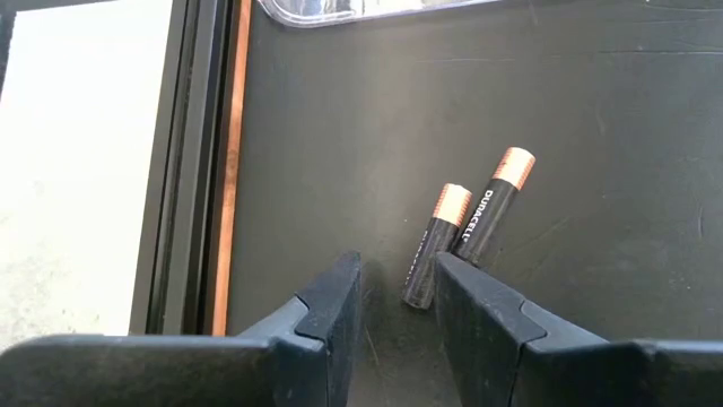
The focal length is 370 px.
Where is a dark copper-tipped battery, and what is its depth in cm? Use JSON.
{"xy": [447, 216], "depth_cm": 13.1}
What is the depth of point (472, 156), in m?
0.14
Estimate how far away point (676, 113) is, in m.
0.14
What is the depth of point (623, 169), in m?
0.14
